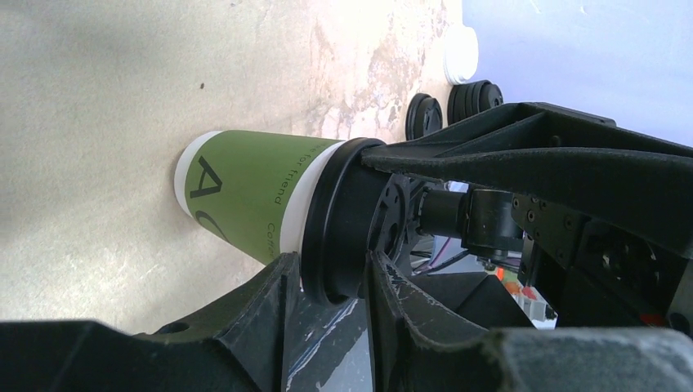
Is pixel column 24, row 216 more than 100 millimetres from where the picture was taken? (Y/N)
Y.

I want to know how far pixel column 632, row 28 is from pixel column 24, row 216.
704 millimetres.

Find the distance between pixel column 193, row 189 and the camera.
197 millimetres.

